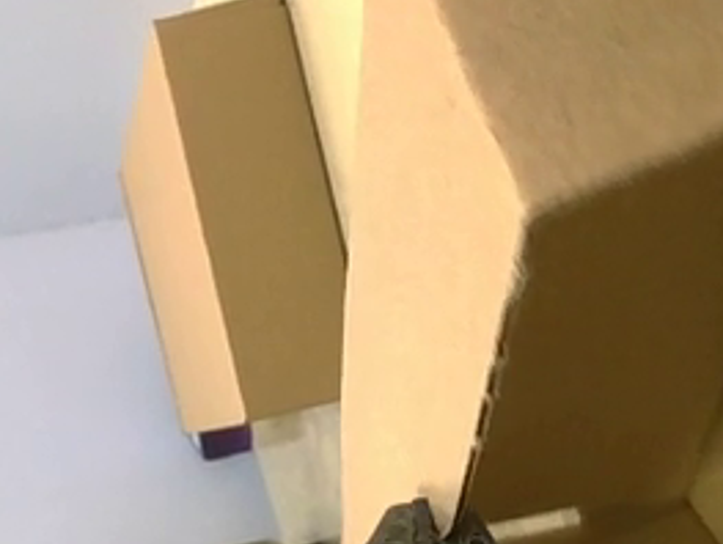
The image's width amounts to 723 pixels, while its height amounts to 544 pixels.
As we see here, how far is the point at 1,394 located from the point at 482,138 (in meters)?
0.812

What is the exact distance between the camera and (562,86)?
4.10 inches

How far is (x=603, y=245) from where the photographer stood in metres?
0.173

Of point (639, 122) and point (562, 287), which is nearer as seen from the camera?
point (639, 122)

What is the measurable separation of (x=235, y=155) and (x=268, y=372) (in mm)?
97

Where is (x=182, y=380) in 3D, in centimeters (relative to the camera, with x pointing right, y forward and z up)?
(-10.5, 64.8, -6.5)

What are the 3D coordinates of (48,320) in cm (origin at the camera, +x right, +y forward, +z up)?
(-25.0, 89.0, -4.1)

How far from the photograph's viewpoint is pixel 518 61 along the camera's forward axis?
0.107 metres

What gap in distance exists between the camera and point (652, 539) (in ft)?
0.755

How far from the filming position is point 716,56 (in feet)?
0.333

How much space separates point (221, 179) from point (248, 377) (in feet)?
0.287

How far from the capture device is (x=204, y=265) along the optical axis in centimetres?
49.3

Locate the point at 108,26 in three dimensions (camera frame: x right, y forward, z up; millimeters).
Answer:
(-159, 723, 154)

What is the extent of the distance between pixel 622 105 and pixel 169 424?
2.636ft

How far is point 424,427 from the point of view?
14.3 centimetres

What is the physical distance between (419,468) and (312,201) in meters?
0.354

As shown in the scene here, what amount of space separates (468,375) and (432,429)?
20 millimetres

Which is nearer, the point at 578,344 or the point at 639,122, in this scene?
the point at 639,122

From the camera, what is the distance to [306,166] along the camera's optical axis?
50.0cm

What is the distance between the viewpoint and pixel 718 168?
0.173 metres
